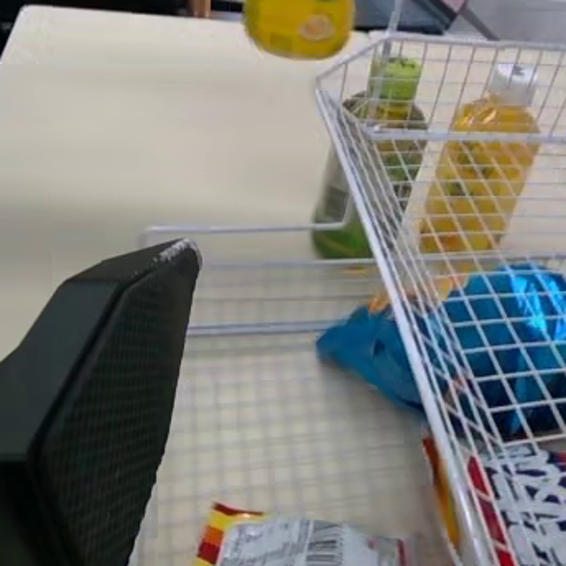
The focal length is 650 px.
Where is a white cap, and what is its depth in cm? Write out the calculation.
Position in the image: (512, 81)
Opposite edges: (487, 85), (535, 85)
Span in pixels = 535 - 487 = 48 px
Real span: about 3.2 cm
Depth = focal length * real span / span in pixels = 650 * 3.2 / 48 = 43.3 cm
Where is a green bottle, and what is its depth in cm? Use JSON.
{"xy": [385, 106], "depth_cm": 38.1}
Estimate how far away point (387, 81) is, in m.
0.369
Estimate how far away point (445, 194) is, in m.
0.457
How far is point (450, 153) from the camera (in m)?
0.437
